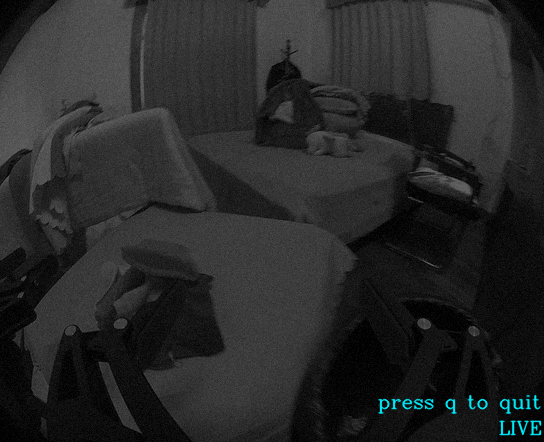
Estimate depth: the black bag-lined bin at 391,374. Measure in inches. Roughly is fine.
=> 10 inches
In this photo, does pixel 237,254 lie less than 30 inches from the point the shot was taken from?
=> Yes
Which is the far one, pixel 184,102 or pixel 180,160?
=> Pixel 184,102
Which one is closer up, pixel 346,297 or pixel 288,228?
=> Pixel 288,228
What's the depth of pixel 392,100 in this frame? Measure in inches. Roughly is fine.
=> 72 inches
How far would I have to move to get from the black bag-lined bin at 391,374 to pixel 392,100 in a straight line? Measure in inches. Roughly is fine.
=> 102 inches
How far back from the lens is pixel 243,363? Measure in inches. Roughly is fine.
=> 9 inches
